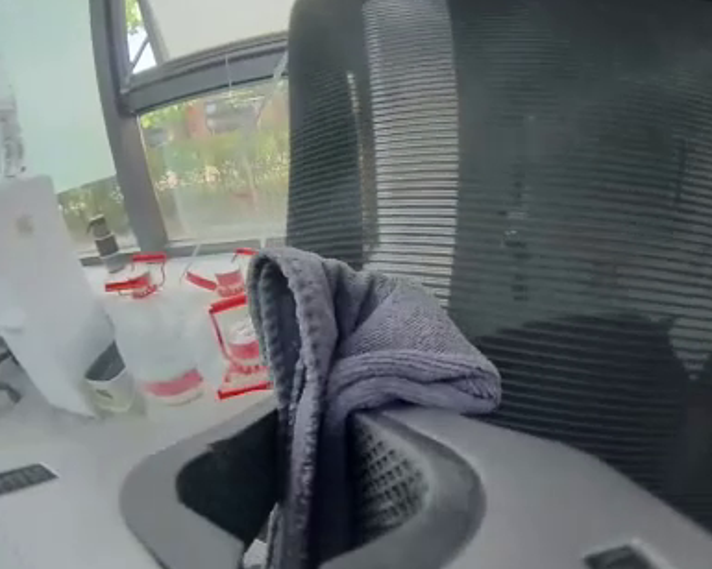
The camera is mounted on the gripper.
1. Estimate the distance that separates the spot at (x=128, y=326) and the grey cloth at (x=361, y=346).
~80 cm
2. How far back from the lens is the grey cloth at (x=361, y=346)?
~9 cm
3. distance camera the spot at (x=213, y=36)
~74 cm
